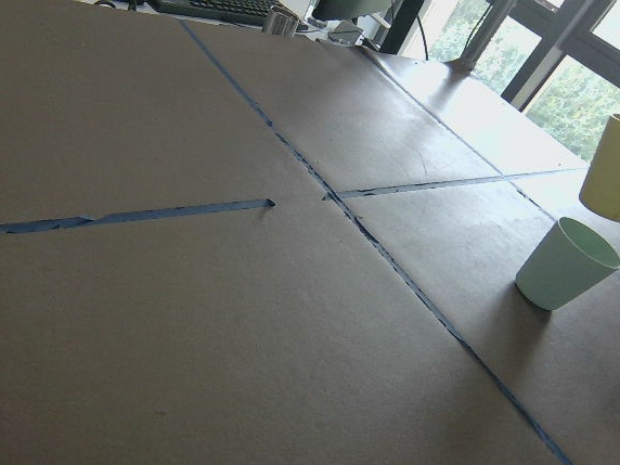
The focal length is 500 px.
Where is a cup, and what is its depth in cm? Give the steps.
Location: (572, 257)
Edges: (538, 306), (596, 233)
Span in pixels = sqrt((596 - 538)^2 + (306 - 233)^2) = 93 px
True span ≈ 10.1 cm
Depth = focal length * true span / span in pixels = 500 * 10.1 / 93 = 54.3 cm
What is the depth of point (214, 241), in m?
0.42
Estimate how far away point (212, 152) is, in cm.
52.3
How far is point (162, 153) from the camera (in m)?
0.48
